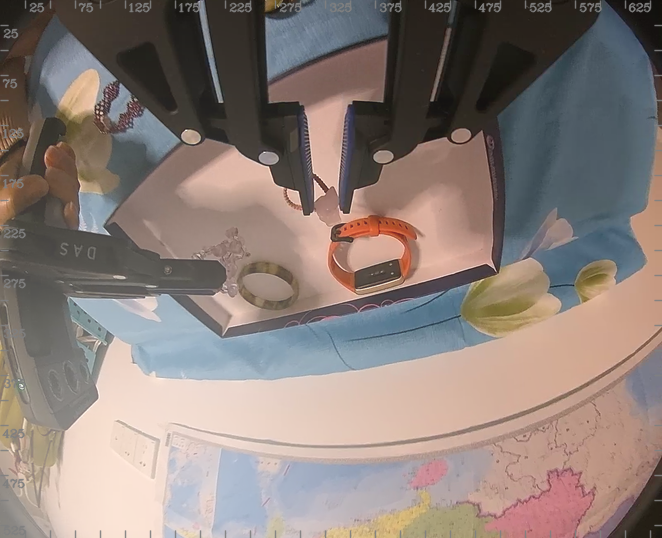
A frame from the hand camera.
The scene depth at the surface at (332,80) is 11.7 cm.
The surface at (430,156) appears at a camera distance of 14.6 cm.
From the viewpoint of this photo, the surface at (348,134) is 7.3 cm away.
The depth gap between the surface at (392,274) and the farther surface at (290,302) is 5.3 cm.
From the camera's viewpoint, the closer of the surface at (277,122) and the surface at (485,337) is the surface at (277,122).
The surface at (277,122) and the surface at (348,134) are 2.3 cm apart.
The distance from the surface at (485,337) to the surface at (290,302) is 21.2 cm.
